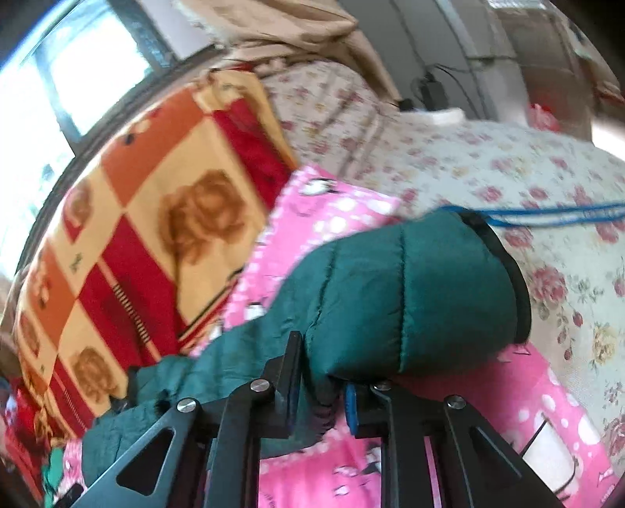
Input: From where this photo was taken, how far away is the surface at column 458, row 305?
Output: 0.086 meters
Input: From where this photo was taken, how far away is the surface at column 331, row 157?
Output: 0.401 meters
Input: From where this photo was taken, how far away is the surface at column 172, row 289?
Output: 0.382 meters
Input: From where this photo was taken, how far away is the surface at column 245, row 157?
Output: 0.345 meters
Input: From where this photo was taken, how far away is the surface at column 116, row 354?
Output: 0.374 meters
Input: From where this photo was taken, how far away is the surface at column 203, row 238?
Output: 0.392 meters
